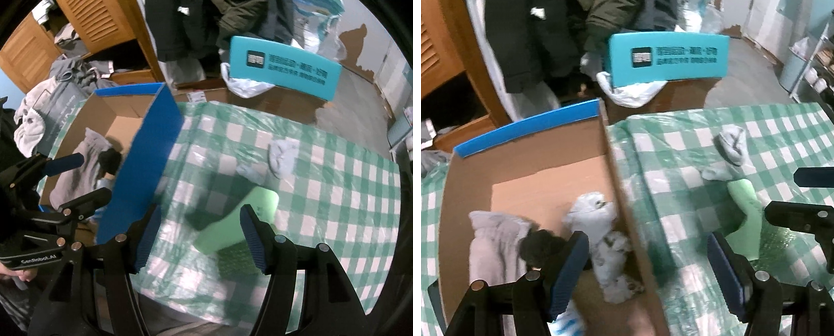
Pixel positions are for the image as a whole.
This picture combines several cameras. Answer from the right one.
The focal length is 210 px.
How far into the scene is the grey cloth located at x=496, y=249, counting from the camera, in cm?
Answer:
18.4
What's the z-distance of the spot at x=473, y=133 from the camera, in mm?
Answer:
634
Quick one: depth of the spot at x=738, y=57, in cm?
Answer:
121.6
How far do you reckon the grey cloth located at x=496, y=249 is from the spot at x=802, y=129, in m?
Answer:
0.614
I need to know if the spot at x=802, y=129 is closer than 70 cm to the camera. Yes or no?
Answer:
Yes
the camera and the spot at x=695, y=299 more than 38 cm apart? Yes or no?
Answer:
No
